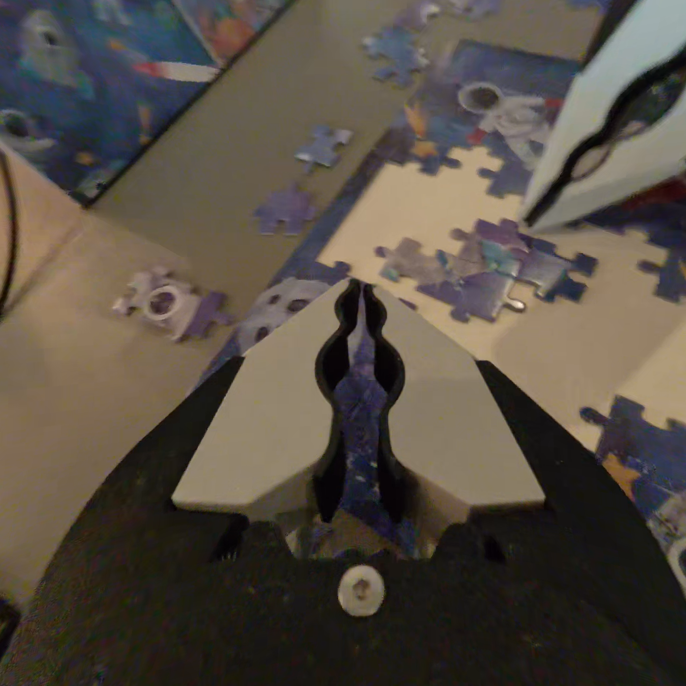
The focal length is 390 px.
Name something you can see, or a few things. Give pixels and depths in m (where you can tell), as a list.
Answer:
- black cable (13,239)
- puzzle box (56,40): 0.227 m

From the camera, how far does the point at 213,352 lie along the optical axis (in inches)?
7.98

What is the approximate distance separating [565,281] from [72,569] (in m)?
0.200

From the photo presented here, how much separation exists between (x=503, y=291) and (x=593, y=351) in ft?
0.156

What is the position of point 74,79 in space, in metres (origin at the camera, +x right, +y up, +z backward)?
(-0.160, 0.159, -0.237)

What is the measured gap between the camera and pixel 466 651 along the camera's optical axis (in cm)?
4.6

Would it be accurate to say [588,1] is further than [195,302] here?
Yes

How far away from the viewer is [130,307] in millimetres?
224

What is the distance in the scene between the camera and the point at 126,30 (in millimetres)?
248

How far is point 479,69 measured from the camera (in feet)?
0.815

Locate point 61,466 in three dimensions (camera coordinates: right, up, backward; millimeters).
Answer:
(-130, -57, -194)

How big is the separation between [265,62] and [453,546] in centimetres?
34.9

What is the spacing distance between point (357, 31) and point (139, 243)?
0.754 ft

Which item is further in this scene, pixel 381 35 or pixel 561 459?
pixel 381 35

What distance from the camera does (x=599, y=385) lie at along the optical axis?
0.523 feet

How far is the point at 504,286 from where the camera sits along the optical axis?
0.185m

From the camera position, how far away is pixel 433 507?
69mm

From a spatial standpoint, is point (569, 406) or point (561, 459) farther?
point (569, 406)
